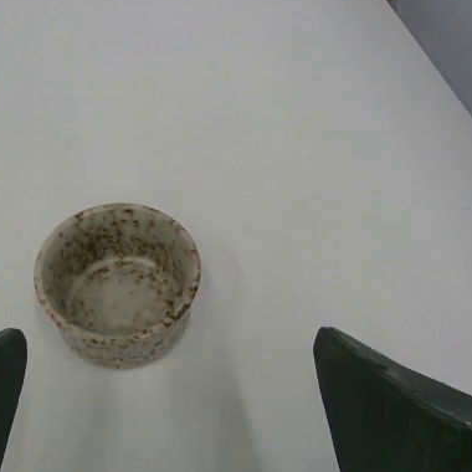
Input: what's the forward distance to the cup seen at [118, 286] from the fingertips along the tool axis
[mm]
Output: 73 mm.
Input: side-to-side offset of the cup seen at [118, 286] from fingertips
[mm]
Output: 28 mm to the left.
